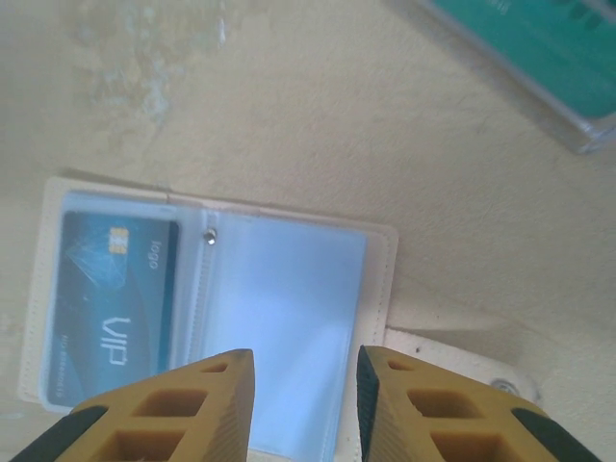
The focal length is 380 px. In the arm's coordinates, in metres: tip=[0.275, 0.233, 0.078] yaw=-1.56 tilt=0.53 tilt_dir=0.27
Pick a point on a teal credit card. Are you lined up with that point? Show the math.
Teal credit card: pixel (556, 40)
Spot straight below the gripper: (332, 318)
Offset right in the image ~ 0.078 m
Offset up in the image ~ 0.098 m
Image right, in the arm's axes = (cos(yaw), sin(yaw)) = (cos(-1.56), sin(-1.56)) = (0.011, -1.000)
Image up, in the arm's axes = (-sin(yaw), cos(yaw)) = (1.000, 0.011)
Move = offset right * image right + offset up * image up = 0.078 * (0.011, -1.000) + 0.098 * (1.000, 0.011) = (0.099, -0.077) m
Target = tip + move = (0.275, 0.233) + (0.099, -0.077) = (0.374, 0.156) m
Distance to move = sqrt(0.099**2 + (-0.077)**2) = 0.125 m
Lined up (within 0.02 m)? 0.125 >= 0.02, so no
